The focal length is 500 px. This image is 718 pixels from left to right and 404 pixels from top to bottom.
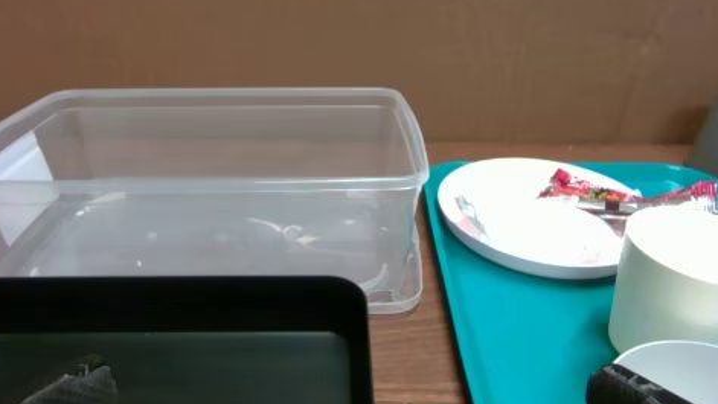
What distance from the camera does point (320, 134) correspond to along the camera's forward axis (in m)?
0.469

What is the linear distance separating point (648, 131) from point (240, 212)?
21.27 inches

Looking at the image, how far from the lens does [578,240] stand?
41.6 centimetres

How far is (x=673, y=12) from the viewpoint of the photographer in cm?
54.7

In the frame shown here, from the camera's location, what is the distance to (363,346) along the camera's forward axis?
0.286 meters

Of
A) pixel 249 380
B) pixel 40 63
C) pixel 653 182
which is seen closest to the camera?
pixel 249 380

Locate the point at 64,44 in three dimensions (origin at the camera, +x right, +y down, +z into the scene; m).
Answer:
(-0.341, -0.182, 0.568)

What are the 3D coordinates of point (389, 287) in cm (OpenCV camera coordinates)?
(2.2, 6.3, 36.3)

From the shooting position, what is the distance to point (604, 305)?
35.4 cm

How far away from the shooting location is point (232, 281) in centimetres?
31.2

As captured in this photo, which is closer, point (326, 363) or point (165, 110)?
point (326, 363)

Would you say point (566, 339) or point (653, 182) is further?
point (653, 182)

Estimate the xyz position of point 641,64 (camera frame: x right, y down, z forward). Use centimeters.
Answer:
(32.7, -15.9, 57.6)

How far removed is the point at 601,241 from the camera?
1.331 ft

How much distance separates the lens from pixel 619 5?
0.543 meters

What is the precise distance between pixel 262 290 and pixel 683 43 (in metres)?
0.551

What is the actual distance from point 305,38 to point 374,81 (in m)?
0.092

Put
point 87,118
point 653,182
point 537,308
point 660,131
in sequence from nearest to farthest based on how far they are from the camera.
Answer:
point 537,308, point 87,118, point 653,182, point 660,131

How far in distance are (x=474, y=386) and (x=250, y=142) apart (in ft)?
0.991

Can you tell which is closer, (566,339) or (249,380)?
(249,380)

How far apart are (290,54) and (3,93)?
359 millimetres

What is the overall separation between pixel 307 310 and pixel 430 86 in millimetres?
358

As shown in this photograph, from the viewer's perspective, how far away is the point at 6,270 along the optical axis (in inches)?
13.61
